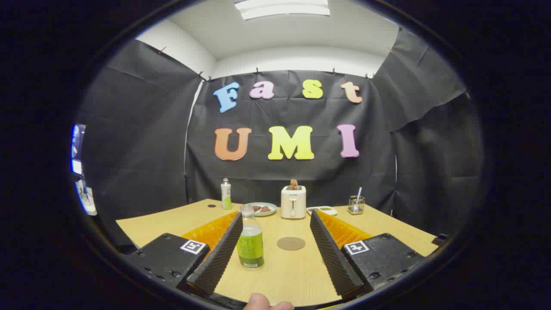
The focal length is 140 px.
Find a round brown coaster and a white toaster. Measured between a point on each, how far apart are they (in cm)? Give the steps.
Round brown coaster: at (291, 243), depth ≈ 35.9 cm
White toaster: at (292, 201), depth ≈ 60.8 cm
Offset in the image plane ≈ 8.7 cm
Depth offset = 60.8 - 35.9 = 24.9 cm
Total distance = √(offset in the image plane² + depth offset²) = √(8.7² + 24.9²) = 26.4 cm
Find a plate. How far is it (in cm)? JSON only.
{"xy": [261, 209], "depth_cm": 71.6}
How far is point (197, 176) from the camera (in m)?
0.944
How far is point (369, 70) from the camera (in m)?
1.018
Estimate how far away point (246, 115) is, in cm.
101.7
